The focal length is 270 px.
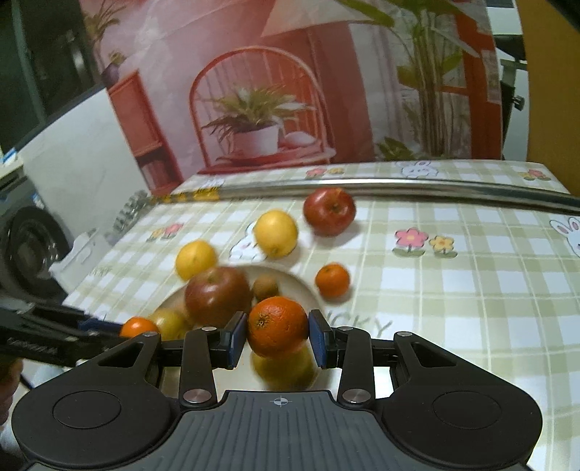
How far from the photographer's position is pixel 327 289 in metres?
0.260

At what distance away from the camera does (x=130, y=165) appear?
120.6 centimetres

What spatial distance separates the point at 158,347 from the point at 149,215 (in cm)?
58.8

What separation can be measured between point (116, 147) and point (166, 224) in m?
1.024

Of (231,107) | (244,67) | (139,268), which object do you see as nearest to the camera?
(139,268)

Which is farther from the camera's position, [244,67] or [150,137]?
[150,137]

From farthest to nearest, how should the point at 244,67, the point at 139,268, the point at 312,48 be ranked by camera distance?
the point at 244,67 > the point at 312,48 > the point at 139,268

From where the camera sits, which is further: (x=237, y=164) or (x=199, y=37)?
(x=237, y=164)

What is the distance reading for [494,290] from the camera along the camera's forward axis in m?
0.208

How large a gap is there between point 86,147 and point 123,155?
233 mm

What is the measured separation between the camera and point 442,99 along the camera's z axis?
51.5 cm

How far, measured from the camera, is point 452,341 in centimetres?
18.9

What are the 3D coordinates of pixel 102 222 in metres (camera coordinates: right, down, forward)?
(-1.019, -0.178, 1.301)

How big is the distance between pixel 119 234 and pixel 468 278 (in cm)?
77.9

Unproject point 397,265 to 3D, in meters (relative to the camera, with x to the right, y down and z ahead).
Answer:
(0.128, 0.012, 0.278)

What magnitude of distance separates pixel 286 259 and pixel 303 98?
0.520 m

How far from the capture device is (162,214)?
0.565m

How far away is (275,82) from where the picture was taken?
62.2 centimetres

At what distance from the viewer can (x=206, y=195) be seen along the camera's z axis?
53.6cm

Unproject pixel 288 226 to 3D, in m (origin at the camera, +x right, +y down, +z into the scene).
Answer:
(0.008, -0.032, 0.315)

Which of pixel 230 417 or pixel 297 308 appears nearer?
pixel 230 417

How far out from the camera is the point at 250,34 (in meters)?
0.536

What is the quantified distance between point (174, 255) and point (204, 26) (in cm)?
65.0
